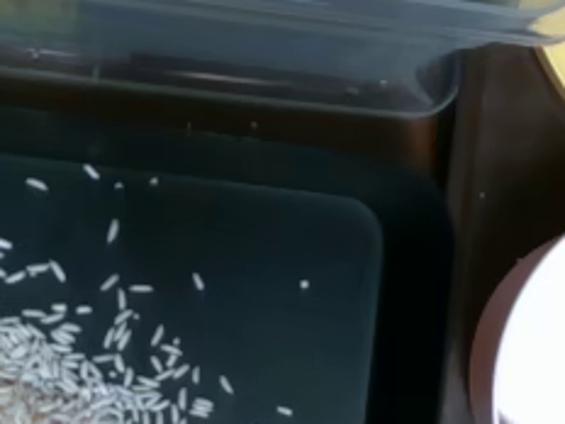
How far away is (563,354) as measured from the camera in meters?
0.275

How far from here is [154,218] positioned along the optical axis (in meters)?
0.255

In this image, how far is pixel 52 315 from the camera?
0.248 meters

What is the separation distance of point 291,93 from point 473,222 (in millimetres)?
78

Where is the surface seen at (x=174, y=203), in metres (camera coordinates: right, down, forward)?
(-0.034, -0.003, 0.257)

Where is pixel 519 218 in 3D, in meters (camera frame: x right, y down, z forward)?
(0.084, 0.002, 0.277)

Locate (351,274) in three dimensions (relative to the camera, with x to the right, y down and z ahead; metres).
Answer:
(0.024, 0.021, 0.267)

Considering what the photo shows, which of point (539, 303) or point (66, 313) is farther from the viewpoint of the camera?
point (539, 303)

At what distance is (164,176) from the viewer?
10.10 inches

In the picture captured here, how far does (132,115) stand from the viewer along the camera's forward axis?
0.253 m

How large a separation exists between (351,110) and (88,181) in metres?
0.088

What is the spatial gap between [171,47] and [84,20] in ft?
0.088

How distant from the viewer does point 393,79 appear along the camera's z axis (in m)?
0.266

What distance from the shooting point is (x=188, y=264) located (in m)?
0.257

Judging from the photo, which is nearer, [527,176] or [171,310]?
[171,310]

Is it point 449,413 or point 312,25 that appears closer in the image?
point 312,25

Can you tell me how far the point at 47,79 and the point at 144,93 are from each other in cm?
2.9

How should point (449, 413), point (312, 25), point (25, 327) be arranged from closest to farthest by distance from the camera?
point (312, 25) < point (25, 327) < point (449, 413)

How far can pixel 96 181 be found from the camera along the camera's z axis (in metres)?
0.252

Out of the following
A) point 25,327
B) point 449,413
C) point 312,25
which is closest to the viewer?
point 312,25

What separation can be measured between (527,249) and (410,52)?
0.295 ft

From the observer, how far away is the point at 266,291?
261mm

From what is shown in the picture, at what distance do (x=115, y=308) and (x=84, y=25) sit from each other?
0.284 ft
